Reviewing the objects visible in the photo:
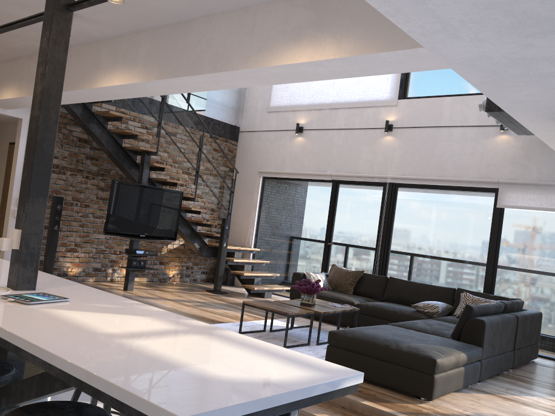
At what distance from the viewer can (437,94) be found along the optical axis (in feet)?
25.4

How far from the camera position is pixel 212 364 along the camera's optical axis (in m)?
1.73

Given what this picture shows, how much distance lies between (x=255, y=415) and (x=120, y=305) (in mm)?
1330

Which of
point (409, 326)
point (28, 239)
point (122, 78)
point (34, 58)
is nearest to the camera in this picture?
point (28, 239)

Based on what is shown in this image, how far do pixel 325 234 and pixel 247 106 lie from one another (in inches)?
120

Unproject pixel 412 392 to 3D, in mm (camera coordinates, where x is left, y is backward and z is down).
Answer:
(-1031, -4046, 1408)

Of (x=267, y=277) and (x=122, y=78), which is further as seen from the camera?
(x=267, y=277)

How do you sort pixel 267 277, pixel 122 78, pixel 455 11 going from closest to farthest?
pixel 455 11, pixel 122 78, pixel 267 277

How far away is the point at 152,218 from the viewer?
25.2ft

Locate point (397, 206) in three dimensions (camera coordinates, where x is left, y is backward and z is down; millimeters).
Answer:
(-1786, -7958, -22)

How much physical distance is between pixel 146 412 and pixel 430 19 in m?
1.72

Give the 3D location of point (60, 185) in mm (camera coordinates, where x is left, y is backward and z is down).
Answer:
(3045, -7610, -317)

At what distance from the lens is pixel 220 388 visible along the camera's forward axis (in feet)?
4.90

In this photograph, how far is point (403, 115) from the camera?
7.96 meters

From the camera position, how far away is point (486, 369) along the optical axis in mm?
4827

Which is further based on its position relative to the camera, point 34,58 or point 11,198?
point 11,198

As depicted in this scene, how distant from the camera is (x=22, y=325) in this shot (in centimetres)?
194

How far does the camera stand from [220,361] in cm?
178

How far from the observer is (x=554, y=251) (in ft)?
21.3

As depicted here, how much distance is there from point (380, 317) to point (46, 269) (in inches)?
172

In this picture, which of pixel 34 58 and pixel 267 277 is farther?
pixel 267 277

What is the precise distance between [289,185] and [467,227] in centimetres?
323

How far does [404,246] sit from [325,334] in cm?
225
